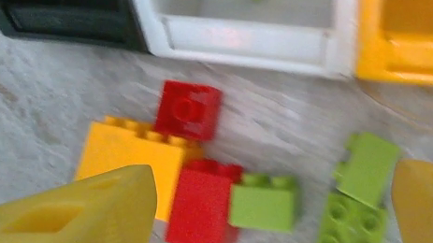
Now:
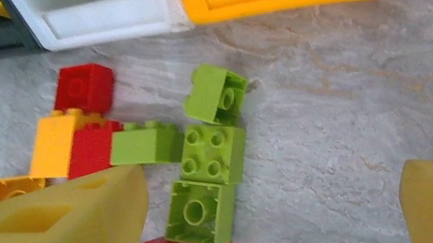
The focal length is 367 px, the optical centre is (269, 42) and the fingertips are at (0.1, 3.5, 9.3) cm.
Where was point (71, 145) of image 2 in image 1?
[175, 185]
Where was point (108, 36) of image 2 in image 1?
[238, 61]
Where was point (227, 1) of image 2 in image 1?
[412, 66]
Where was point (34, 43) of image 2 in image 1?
[138, 44]
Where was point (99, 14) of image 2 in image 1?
[237, 36]
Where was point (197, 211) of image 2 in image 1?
out of view
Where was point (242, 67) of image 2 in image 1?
[388, 130]
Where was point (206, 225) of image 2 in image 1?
out of view
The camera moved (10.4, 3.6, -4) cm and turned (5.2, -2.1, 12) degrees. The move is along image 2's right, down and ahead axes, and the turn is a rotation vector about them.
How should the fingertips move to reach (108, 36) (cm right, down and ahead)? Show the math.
Match in image 1: (238, 61)
Lens distortion: small
With the camera's turn undone = (238, 61) rotated by (-5.2, 2.1, -12) degrees = (259, 99)
Parallax in x = 259 - 108 = 151 px
Pixels from centre = 259 - 269 = -10 px
Depth = (focal length * move right - pixels from centre * move ahead) / parallax = (367 * 10.4 - (-10) * (-4)) / 151 = (3816.8 - 40) / 151 = 3776.8 / 151 = 25.0 cm
Right of the camera = (x - centre x) * depth / focal length = (108 - 269) * 25.0 / 367 = -11.0 cm
Down from the camera = (y - centre y) * depth / focal length = (36 - 42) * 25.0 / 367 = -0.4 cm
From the fingertips = (right, down, depth) - fingertips = (-11.0, -0.4, 25.0) - (0.1, 3.5, 9.3) = (-11.1, -3.9, 15.7) cm
Would the fingertips close on that exact spot? no
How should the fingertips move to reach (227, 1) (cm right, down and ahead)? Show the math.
Match in image 1: (412, 66)
Lens distortion: small
With the camera's turn undone = (412, 66) rotated by (-5.2, 2.1, -12) degrees = (434, 68)
Parallax in x = 434 - 227 = 207 px
Pixels from centre = 434 - 269 = 165 px
Depth = (focal length * move right - pixels from centre * move ahead) / parallax = (367 * 10.4 - 165 * (-4)) / 207 = (3816.8 - (-660)) / 207 = 4476.8 / 207 = 21.6 cm
Right of the camera = (x - centre x) * depth / focal length = (227 - 269) * 21.6 / 367 = -2.5 cm
Down from the camera = (y - centre y) * depth / focal length = (1 - 42) * 21.6 / 367 = -2.4 cm
From the fingertips = (right, down, depth) - fingertips = (-2.5, -2.4, 21.6) - (0.1, 3.5, 9.3) = (-2.6, -5.9, 12.3) cm
Would the fingertips close on that exact spot? no
